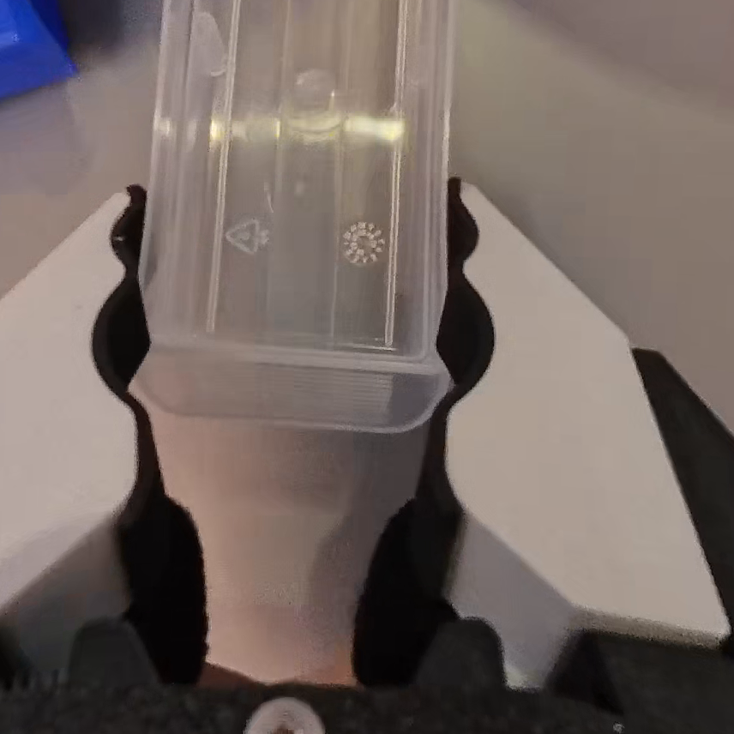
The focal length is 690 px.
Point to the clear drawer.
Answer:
(305,29)

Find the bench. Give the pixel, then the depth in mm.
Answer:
(720, 154), 202 mm

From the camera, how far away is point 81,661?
0.198ft

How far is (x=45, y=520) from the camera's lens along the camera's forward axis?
0.228 ft

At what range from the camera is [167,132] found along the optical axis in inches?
4.67

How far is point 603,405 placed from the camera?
0.089 m
